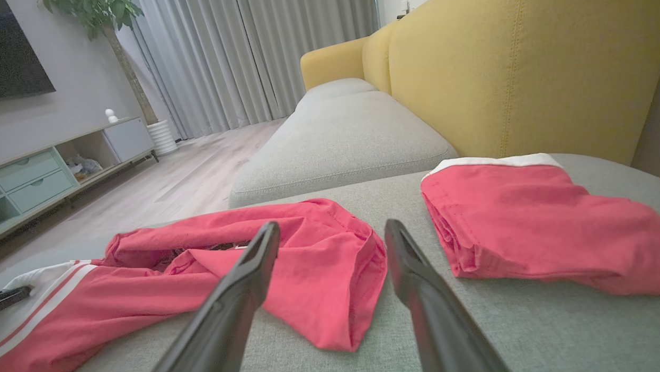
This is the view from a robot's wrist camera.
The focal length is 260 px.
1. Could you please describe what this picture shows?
The picture shows a living room in which an open two-fingered gripper is positioned over a grey-seated sofa with a yellow back, where red and white garments are lying, with a curtain, a plant and a low cabinet in the background.
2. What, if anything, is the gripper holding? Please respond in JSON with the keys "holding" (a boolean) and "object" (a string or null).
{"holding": false, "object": null}
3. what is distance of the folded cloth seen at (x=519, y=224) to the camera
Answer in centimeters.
19.4 centimeters.
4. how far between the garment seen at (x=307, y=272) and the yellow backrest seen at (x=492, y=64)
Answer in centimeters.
52.4 centimeters.
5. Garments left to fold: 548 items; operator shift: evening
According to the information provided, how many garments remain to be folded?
There are 548 items left to fold.
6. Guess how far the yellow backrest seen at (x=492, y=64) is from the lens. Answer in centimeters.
49.9 centimeters.
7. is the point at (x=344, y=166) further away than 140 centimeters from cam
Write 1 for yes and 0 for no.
0
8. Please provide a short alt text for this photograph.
Red and white fabric items lie on a grey sofa seat in front of an open gripper.
